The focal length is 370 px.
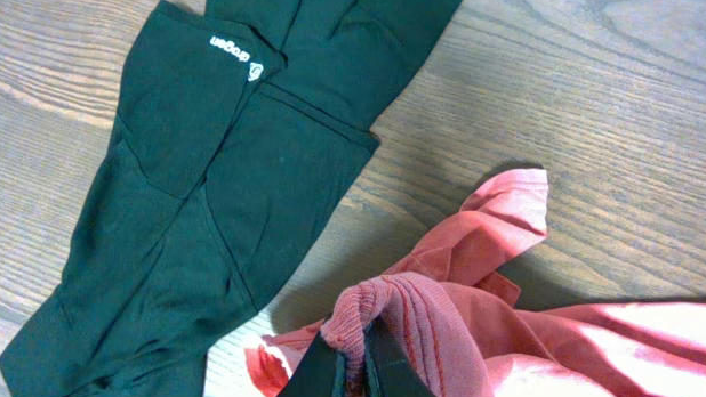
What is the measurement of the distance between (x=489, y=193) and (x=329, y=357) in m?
0.27

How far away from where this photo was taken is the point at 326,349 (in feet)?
0.23

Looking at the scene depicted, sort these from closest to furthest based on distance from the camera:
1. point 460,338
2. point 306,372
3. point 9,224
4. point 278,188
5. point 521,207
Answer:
point 306,372
point 460,338
point 521,207
point 278,188
point 9,224

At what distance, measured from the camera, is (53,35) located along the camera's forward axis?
1.285 feet

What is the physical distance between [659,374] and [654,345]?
0.074ft

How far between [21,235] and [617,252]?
534 mm

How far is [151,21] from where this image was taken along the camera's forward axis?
0.36 meters

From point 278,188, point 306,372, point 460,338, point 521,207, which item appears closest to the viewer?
point 306,372

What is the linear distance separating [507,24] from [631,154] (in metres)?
0.16

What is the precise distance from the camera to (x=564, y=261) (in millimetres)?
304

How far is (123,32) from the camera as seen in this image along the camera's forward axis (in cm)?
38.5

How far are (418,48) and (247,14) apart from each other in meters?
0.17

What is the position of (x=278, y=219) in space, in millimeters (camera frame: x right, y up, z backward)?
(-65, -18, -323)

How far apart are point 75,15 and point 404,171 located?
389mm

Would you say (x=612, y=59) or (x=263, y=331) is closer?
(x=263, y=331)

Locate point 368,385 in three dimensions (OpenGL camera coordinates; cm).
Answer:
(0.3, -3.7, -7.3)

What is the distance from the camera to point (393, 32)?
350mm

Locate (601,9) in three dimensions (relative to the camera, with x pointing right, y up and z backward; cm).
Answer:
(23.5, 17.9, -34.6)

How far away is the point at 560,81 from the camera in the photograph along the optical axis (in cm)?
33.5

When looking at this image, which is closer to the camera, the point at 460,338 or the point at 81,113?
the point at 460,338

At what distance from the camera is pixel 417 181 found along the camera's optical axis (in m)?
0.33

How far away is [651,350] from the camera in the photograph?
269mm

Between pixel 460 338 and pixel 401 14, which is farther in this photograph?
pixel 401 14
